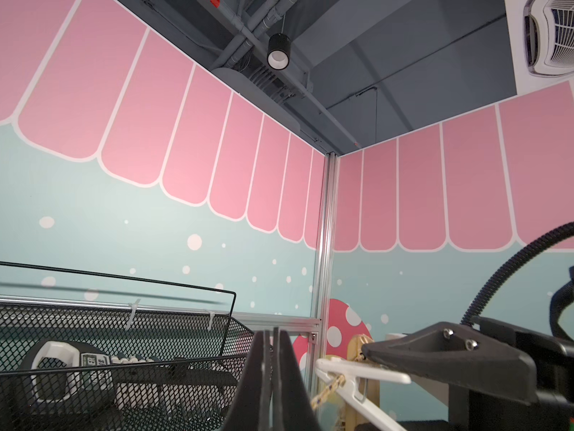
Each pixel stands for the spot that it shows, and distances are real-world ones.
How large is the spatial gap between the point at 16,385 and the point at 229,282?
0.36m

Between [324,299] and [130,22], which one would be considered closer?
[130,22]

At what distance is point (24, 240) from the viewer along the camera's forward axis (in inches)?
11.96

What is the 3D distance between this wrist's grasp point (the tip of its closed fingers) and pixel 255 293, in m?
0.51

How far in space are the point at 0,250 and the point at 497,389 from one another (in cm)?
50.8

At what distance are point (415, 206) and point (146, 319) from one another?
2.018ft

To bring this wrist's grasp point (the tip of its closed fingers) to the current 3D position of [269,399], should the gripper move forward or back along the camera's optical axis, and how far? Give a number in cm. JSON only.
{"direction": "back", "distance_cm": 2.8}

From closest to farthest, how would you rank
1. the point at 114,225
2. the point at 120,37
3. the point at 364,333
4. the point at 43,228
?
the point at 43,228
the point at 114,225
the point at 120,37
the point at 364,333

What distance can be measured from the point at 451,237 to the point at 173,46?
0.71 metres

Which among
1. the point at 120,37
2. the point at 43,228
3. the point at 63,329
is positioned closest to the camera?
the point at 63,329

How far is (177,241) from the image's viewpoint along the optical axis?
1.512 ft

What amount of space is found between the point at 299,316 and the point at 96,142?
23.34 inches

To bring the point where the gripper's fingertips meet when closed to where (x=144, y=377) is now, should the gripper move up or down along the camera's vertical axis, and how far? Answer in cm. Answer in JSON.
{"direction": "down", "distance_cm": 13.5}

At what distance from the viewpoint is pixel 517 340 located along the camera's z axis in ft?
0.53

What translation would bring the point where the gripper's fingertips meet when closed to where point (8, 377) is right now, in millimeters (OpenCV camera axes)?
(-202, 66, 71)

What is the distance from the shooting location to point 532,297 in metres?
0.45

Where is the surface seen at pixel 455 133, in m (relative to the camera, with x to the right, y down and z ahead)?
(0.397, -0.183, 0.600)

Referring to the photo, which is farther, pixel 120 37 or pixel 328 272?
pixel 328 272

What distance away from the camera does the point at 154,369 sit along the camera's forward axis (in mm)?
304

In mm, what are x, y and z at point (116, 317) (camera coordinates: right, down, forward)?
(-250, 139, 337)

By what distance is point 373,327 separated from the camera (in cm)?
60.6

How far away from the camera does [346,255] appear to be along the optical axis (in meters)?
0.71

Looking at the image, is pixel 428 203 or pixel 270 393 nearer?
pixel 270 393

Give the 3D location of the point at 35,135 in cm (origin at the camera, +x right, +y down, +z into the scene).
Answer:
(-36.7, -10.8, 32.0)

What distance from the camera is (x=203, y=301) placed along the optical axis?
19.14 inches

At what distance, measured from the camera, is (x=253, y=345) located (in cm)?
8.5

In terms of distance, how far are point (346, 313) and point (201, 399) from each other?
0.45 metres
